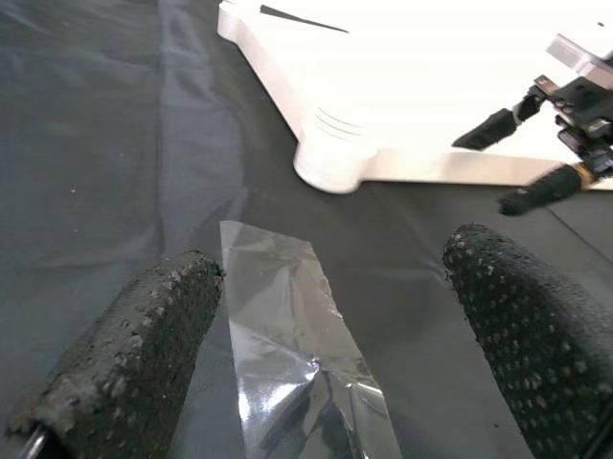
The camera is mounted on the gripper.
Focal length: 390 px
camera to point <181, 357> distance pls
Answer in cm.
7.6 centimetres
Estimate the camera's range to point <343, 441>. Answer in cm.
15.4 centimetres
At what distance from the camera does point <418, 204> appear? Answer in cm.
29.6 centimetres
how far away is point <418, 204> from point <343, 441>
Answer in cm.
18.8 centimetres
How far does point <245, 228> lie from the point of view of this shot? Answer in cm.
22.7 centimetres
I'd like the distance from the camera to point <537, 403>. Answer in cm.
6.8 centimetres
